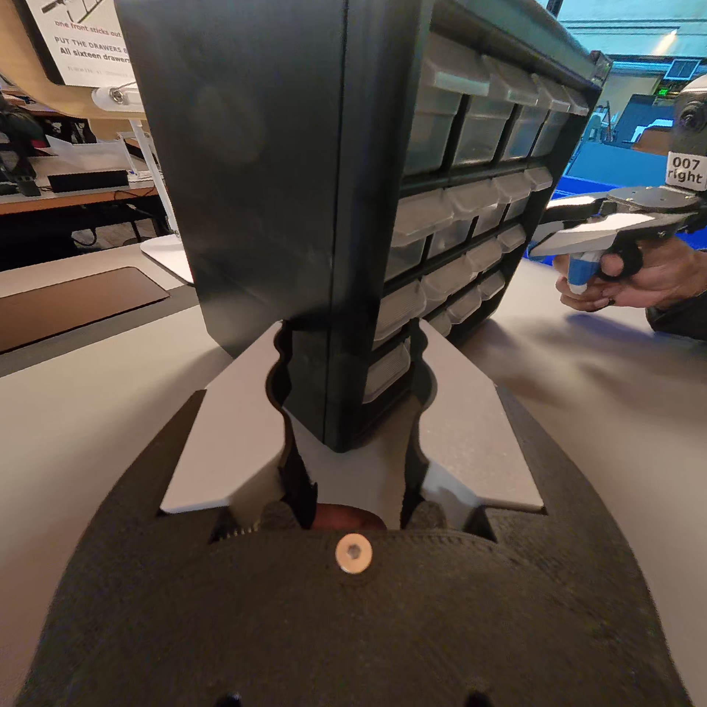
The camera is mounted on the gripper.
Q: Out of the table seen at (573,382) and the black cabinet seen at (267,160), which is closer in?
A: Going with the black cabinet.
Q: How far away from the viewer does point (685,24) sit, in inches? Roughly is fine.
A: I'd say 166 inches.
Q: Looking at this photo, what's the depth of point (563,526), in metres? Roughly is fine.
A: I'd say 0.06 metres.
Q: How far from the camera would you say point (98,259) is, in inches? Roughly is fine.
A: 14 inches.
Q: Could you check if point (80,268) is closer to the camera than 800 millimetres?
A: Yes.
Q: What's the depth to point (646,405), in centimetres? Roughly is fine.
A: Its depth is about 26 centimetres.
